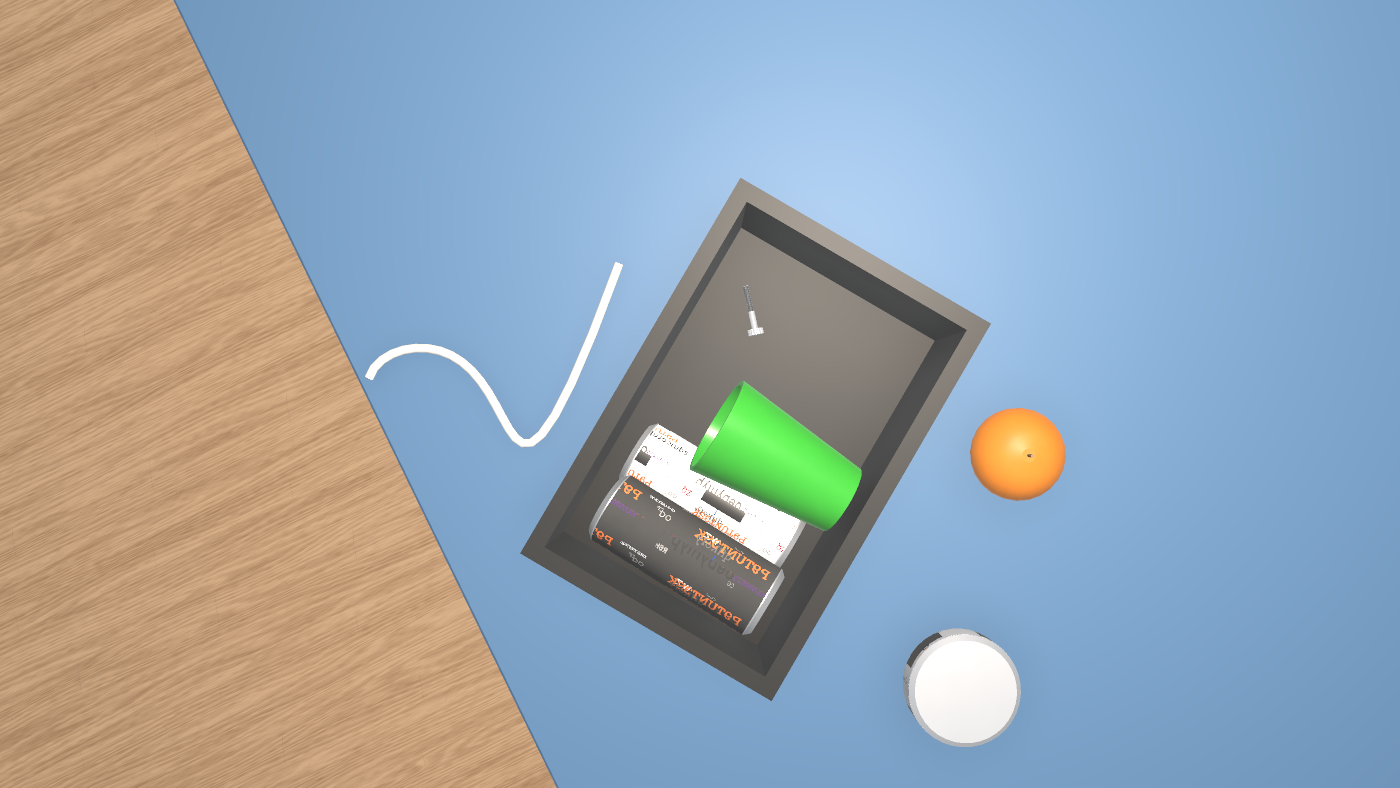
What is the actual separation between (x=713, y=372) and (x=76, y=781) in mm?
1307

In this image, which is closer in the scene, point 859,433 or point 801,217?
point 801,217

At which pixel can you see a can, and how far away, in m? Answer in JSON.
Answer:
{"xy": [709, 497], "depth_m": 0.880}

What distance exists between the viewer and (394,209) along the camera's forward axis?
97.3 cm

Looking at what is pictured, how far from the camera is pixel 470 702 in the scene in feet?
5.719

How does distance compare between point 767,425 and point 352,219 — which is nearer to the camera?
point 767,425

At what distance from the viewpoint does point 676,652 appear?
966mm

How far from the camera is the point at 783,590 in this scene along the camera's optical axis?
964 mm

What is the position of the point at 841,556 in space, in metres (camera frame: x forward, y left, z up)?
(0.848, -0.097, -0.112)

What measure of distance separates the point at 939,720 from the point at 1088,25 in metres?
0.553

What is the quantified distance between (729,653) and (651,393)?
0.721ft

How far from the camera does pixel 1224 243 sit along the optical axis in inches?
38.27

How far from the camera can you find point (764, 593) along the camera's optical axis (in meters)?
0.836

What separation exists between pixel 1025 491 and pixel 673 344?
28.9cm

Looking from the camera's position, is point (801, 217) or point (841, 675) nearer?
point (801, 217)

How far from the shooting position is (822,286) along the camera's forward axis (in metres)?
0.969

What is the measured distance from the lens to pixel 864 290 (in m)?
0.928

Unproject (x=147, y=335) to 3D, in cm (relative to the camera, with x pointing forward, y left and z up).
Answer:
(175.4, 78.5, 8.3)
